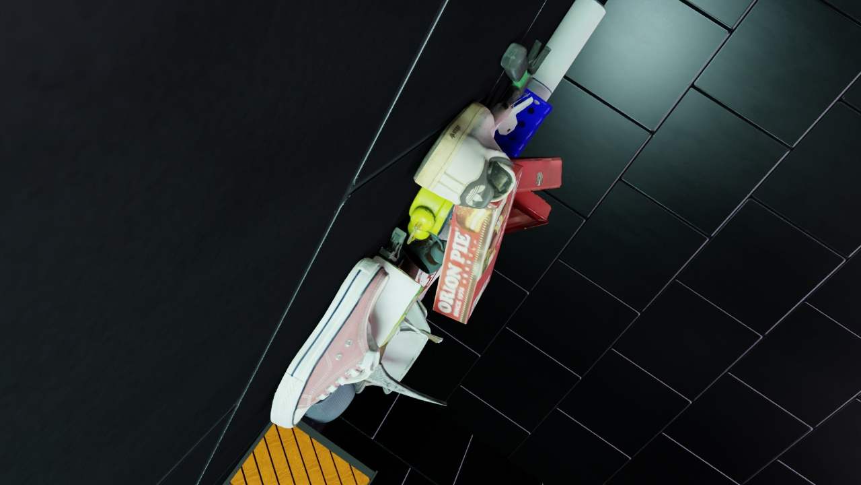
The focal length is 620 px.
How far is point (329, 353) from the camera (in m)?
0.71
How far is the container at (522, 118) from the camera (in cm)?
115.3
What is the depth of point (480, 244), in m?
0.87
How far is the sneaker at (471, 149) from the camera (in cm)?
75.2
